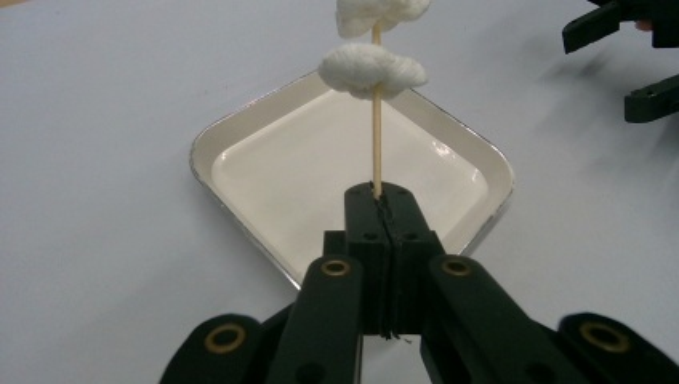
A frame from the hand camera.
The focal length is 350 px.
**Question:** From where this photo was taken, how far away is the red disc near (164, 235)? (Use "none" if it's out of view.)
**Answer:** none

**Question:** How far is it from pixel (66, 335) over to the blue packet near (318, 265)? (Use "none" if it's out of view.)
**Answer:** none

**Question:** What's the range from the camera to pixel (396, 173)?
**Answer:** 21.9 centimeters.

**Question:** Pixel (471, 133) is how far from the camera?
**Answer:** 22.4 centimeters.

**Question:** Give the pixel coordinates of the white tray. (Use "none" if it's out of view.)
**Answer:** (241, 192)

